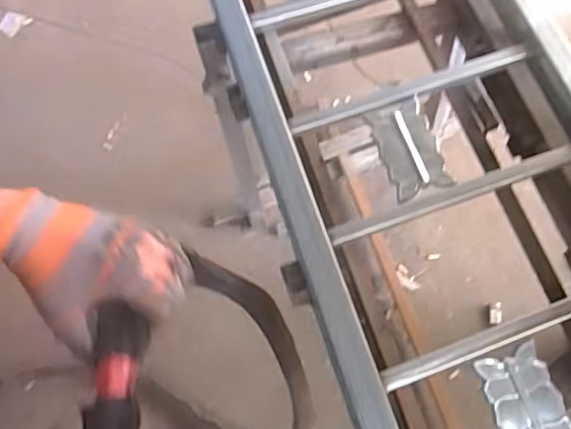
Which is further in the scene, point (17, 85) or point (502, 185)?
point (17, 85)

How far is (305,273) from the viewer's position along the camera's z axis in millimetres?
714

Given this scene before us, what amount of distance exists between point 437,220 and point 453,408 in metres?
0.510

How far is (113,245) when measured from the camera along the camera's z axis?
468 mm

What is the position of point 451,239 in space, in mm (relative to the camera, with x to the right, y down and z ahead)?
(476, 73, 1600)

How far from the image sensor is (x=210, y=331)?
4.882 feet

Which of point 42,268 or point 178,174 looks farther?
point 178,174

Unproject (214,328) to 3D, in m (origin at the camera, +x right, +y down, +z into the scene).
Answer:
(-0.171, 0.285, 1.484)

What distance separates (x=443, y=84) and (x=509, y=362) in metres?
0.381

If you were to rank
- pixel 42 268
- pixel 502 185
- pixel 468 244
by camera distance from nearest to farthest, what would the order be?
1. pixel 42 268
2. pixel 502 185
3. pixel 468 244

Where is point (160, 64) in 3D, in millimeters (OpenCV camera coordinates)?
(-418, -511, 2021)

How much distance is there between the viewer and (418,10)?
0.914m

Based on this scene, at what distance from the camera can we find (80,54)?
2063 mm

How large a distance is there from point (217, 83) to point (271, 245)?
0.763m

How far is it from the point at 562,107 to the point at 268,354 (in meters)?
0.954

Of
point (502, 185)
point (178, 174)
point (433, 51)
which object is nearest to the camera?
point (502, 185)

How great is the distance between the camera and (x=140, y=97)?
202.5cm

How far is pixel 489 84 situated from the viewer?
33.90 inches

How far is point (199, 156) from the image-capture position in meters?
1.837

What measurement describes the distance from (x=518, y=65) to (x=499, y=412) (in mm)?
481

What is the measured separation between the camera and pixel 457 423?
1427 mm

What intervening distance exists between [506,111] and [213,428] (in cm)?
102.8

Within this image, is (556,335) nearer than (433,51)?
No
